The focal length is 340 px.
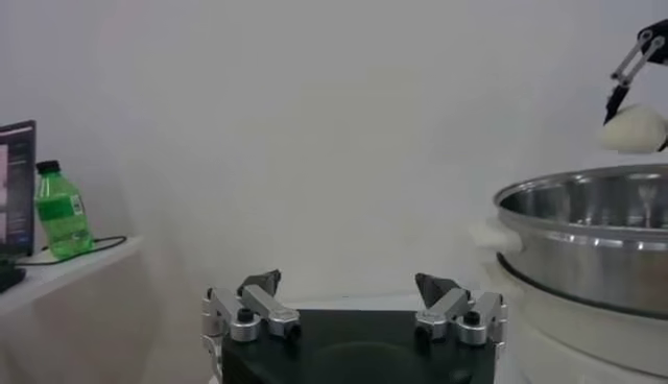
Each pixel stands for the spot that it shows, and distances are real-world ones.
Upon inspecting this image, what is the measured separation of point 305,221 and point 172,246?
1.099 ft

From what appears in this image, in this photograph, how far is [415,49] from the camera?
0.601 m

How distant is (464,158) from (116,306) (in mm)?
911

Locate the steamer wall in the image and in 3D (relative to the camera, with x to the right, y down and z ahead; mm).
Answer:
(585, 245), at (212, 44, 289)

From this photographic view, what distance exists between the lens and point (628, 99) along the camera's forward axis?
0.553 metres

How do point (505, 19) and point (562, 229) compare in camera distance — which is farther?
point (505, 19)

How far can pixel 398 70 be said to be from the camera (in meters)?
0.615

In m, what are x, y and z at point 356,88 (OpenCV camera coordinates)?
(0.038, -0.195, 0.636)

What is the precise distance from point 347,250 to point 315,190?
14.0 centimetres

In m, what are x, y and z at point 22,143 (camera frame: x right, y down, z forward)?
(-0.615, -0.098, 0.667)

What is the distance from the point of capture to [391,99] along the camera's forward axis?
628 millimetres

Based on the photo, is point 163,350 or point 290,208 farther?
point 163,350

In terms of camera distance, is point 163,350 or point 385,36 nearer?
point 385,36

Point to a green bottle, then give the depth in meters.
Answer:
(60, 211), 0.589 meters

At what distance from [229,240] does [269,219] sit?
11.3cm

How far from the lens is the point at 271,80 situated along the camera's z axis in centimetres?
66.5

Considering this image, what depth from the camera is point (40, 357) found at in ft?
3.232

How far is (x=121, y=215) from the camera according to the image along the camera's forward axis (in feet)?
2.653

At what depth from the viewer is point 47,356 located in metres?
0.977
